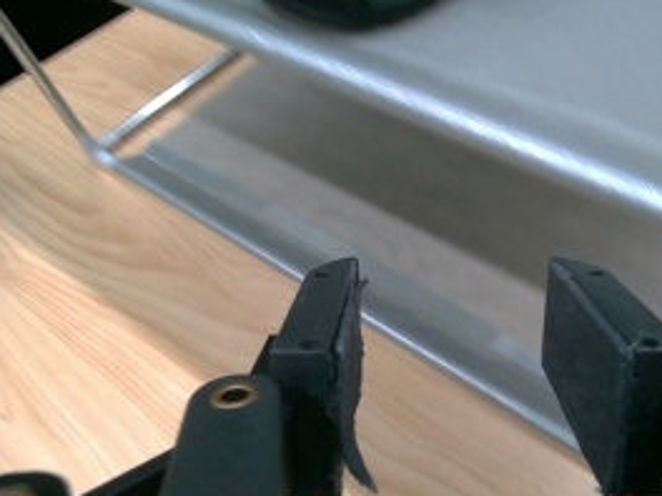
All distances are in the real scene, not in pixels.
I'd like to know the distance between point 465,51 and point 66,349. 12.5 in
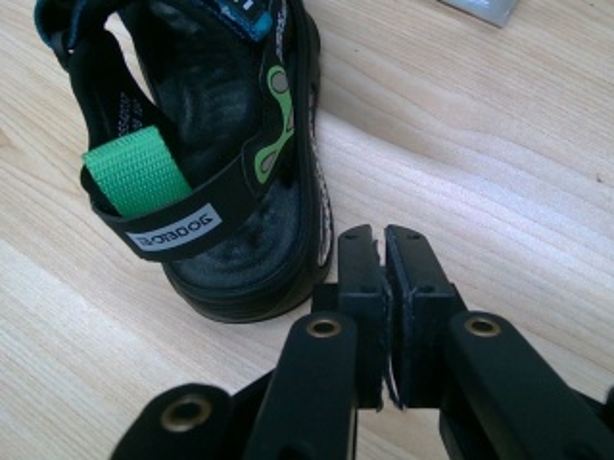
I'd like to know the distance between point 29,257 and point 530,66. 10.3 in
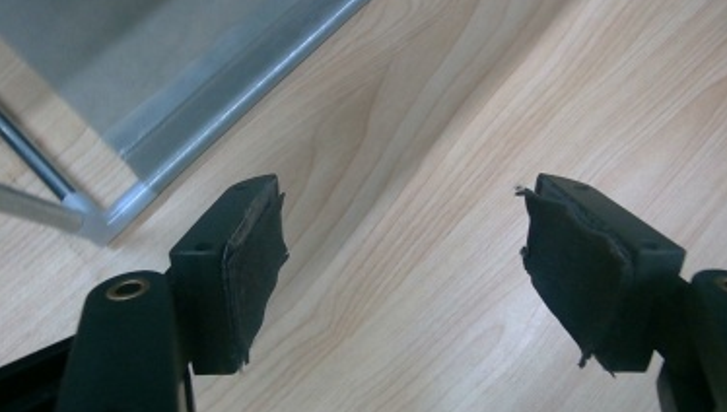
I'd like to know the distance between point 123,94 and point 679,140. 11.6 in
